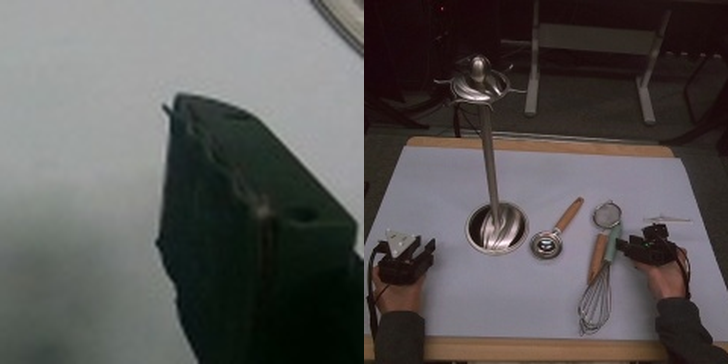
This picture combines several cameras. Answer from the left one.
Operator: Not the pixel distance, the real one: how far is the surface at (333, 143) from the surface at (295, 206)?
a) 0.136 metres
b) 0.084 metres
Robot: b) 0.084 metres
Operator: What's the depth to the surface at (122, 358)?
a) 0.123 metres
b) 0.266 metres
c) 0.574 metres
d) 0.057 metres
Robot: a) 0.123 metres
Operator: How far does the surface at (333, 143) lie from the point of view of this shot?
a) 0.077 metres
b) 0.157 metres
c) 0.661 metres
d) 0.322 metres
Robot: b) 0.157 metres
Operator: For the surface at (103, 323) and the surface at (295, 206), which is farther from the camera?
a) the surface at (295, 206)
b) the surface at (103, 323)
Robot: b) the surface at (103, 323)
